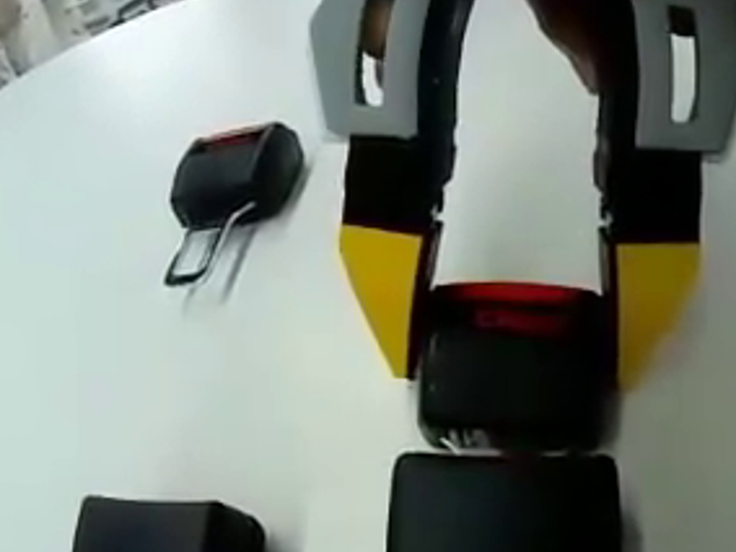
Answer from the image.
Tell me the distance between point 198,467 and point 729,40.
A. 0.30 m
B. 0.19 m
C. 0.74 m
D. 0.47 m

B

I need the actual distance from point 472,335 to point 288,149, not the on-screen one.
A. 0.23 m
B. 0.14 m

B

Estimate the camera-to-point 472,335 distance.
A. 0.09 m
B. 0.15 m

B

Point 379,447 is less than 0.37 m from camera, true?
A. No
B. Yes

B

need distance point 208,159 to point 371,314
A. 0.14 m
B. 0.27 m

A

